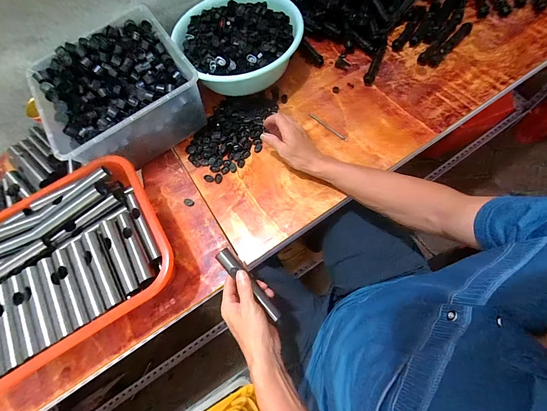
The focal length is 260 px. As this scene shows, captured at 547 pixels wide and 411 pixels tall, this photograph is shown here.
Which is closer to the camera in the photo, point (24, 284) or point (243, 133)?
point (24, 284)

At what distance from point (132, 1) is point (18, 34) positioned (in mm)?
234

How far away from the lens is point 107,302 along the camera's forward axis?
0.408 m

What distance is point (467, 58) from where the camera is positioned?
602 millimetres

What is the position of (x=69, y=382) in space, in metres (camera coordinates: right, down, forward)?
(-0.357, 0.310, 0.459)

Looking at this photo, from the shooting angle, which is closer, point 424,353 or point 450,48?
point 424,353

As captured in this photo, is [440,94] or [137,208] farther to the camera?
[440,94]

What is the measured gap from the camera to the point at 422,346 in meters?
0.244

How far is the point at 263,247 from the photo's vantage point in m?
0.517

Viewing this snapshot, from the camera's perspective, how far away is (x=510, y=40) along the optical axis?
60.2cm

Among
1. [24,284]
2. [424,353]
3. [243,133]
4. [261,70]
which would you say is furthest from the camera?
[243,133]

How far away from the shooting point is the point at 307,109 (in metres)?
0.610

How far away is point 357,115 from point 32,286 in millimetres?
688

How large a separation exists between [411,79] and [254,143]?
1.289ft

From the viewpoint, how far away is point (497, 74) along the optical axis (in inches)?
22.84

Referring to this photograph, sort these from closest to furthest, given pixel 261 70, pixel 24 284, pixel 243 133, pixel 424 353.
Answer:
pixel 424 353 → pixel 24 284 → pixel 261 70 → pixel 243 133

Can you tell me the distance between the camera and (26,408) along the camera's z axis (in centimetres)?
44.9

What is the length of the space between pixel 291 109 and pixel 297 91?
0.059 meters

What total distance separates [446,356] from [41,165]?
0.746 m

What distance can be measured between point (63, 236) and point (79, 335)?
7.17 inches

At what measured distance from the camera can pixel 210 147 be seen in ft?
1.967

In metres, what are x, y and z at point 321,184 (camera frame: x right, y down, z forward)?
(0.100, -0.044, 0.543)

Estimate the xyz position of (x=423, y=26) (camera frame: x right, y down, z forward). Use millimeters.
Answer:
(370, -441, 648)
